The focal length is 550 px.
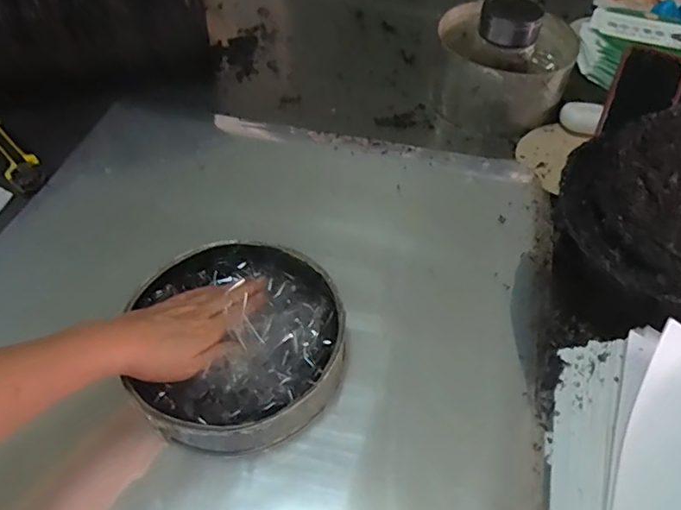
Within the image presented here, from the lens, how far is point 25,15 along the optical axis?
0.657m

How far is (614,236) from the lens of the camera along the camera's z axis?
468 millimetres

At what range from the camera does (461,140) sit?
0.740 m

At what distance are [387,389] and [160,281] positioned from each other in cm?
23.0

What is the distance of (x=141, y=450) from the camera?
51.6 cm

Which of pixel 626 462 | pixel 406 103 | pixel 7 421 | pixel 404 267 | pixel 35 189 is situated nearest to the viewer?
pixel 7 421

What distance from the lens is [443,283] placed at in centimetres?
55.3

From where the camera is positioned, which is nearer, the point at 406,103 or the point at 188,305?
the point at 188,305

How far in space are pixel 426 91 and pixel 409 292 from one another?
34.7 cm

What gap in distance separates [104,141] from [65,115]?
125 millimetres

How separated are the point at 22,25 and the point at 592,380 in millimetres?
767

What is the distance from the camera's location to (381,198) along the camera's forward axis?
0.624 meters

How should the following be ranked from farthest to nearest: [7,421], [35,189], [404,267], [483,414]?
[35,189] > [404,267] > [483,414] > [7,421]

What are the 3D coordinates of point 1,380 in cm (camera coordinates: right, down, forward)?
(-21.4, 7.9, 35.7)

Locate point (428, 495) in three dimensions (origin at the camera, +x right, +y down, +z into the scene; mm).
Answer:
(71, 194, 435)

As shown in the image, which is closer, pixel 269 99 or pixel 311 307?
pixel 311 307

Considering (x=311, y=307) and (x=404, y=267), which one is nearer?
(x=311, y=307)

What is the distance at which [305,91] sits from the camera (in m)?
0.779

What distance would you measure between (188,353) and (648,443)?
368mm

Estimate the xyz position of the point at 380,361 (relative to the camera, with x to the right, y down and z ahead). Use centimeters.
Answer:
(3.8, 9.9, 50.4)

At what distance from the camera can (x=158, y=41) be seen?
2.411 feet

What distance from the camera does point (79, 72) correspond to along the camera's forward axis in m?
0.760

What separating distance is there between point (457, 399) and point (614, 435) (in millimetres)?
129
